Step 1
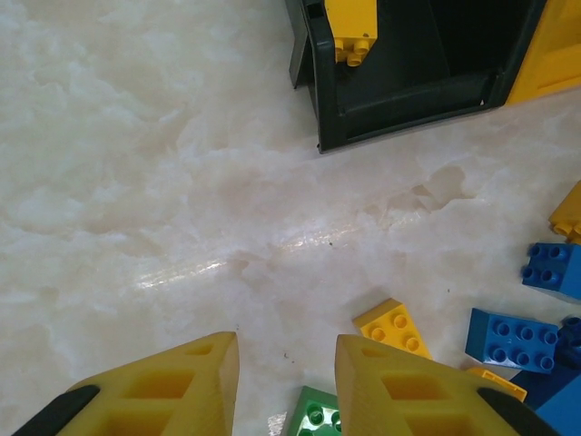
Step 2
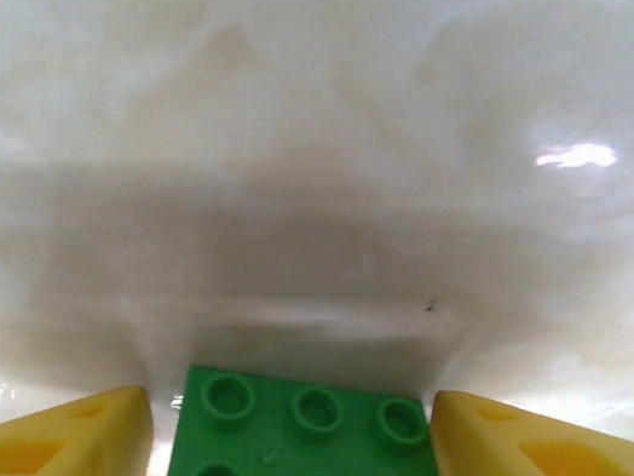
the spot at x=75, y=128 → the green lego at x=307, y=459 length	6 centimeters
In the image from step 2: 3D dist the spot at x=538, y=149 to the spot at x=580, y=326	4 centimeters
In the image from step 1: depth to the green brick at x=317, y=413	22 centimeters
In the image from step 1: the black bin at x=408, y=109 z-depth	21 centimeters
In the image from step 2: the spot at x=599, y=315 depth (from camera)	8 centimeters
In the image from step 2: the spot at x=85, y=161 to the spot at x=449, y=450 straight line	8 centimeters
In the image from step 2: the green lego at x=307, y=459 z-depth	8 centimeters
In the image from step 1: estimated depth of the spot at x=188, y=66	24 centimeters
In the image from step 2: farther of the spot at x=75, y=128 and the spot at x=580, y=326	the spot at x=580, y=326
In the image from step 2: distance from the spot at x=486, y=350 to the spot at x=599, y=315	2 centimeters
